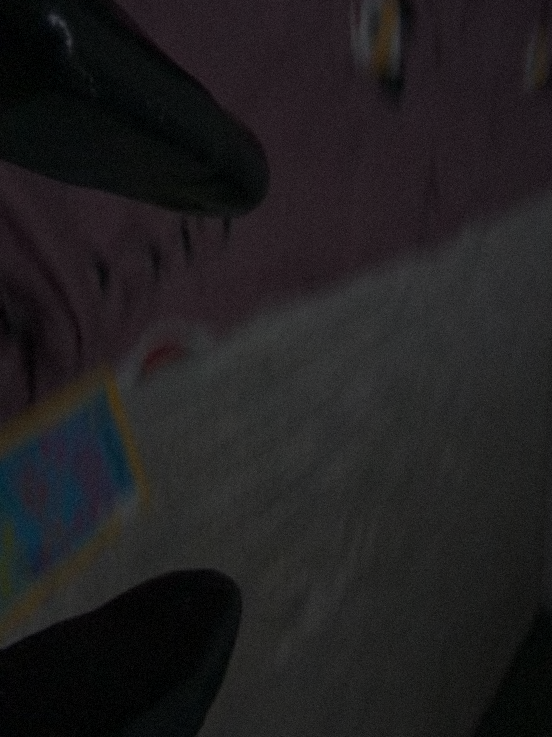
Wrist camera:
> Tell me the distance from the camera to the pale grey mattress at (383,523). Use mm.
It's about 886 mm away.
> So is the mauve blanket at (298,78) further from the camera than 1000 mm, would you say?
no
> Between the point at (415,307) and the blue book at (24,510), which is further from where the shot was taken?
I'd go with the point at (415,307).
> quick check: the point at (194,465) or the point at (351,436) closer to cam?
The point at (194,465) is closer to the camera.
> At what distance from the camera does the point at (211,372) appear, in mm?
Roughly 560 mm.
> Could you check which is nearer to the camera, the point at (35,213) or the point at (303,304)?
The point at (35,213).
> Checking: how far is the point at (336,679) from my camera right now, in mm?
Estimated at 867 mm.
